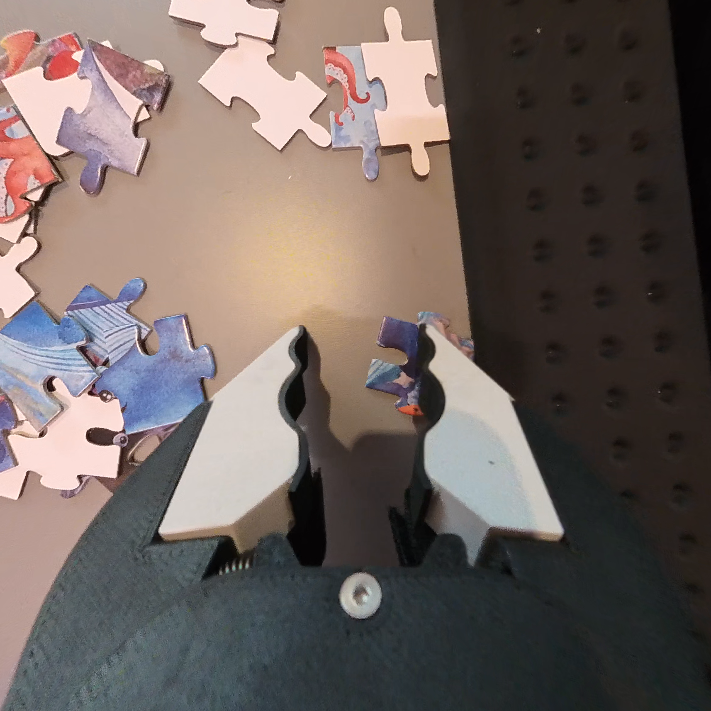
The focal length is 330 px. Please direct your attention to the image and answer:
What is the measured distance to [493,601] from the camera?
0.047m

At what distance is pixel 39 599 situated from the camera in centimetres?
14.7

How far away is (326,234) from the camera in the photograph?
0.156 m

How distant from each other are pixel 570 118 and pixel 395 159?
7.4cm

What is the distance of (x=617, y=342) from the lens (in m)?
0.138

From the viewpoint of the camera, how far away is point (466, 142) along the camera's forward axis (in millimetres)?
151

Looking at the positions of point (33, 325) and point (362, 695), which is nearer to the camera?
point (362, 695)

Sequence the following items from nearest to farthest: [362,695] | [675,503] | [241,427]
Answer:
1. [362,695]
2. [241,427]
3. [675,503]

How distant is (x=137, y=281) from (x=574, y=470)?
17.5 cm

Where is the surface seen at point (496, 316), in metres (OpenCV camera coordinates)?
(0.062, -0.017, 0.145)

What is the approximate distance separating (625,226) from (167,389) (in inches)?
8.27

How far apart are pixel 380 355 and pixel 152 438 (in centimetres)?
10.9

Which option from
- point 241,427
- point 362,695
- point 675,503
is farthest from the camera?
point 675,503

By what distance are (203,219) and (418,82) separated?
11.8cm

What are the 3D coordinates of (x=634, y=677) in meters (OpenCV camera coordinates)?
(0.036, 0.042, 0.041)

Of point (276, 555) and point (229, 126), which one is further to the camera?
point (229, 126)

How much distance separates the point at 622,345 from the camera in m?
0.138

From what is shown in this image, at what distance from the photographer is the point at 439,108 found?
0.521 feet

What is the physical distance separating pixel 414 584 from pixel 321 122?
0.592 ft

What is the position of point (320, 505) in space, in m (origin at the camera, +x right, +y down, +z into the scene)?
(-0.016, 0.069, 0.152)

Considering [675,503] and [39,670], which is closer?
[39,670]

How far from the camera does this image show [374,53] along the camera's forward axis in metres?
0.156

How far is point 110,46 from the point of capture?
153mm
